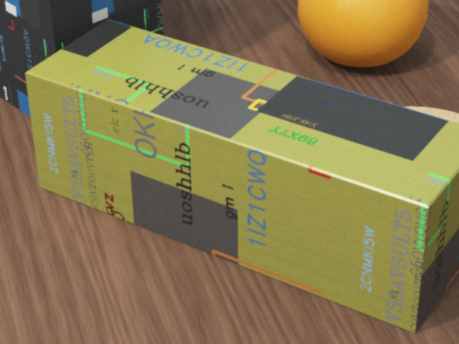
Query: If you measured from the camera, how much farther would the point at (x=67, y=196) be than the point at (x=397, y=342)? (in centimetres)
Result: Around 8.8 centimetres, I think.
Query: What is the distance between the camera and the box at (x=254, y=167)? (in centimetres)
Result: About 50.6 centimetres from the camera.
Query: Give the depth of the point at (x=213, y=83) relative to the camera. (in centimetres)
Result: Close to 54.7 centimetres.
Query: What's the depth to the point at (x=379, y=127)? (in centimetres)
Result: The point at (x=379, y=127) sits about 51.4 centimetres away.
